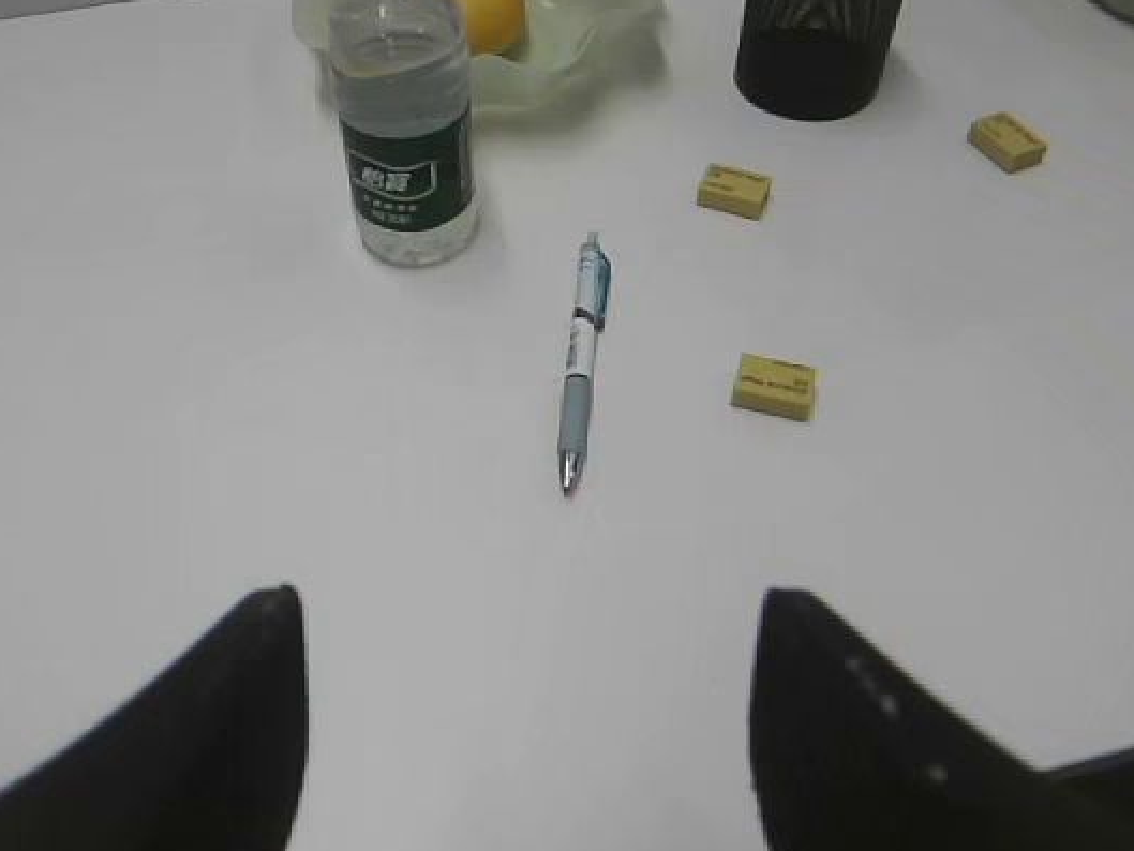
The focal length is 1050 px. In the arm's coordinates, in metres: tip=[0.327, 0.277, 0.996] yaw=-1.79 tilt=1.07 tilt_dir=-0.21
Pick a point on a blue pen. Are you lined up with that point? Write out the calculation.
Blue pen: at (579, 363)
Where the gripper would land if lowered straight down: below the picture
Gap right in the picture ≈ 0.025 m
Gap up in the picture ≈ 0.247 m
Picture right, in the arm's axes = (cos(yaw), sin(yaw)) = (cos(-1.79), sin(-1.79)) = (-0.217, -0.976)
Picture up, in the arm's axes = (-sin(yaw), cos(yaw)) = (0.976, -0.217)
Move = gap right × picture right + gap up × picture up = 0.025 × (-0.217, -0.976) + 0.247 × (0.976, -0.217) = (0.236, -0.078) m
New position = tip + move = (0.327, 0.277) + (0.236, -0.078) = (0.563, 0.199) m
Distance to move = √(0.236² + (-0.078)²) = 0.249 m
Lined up (within 0.02 m)? 0.249 ≥ 0.02, so no
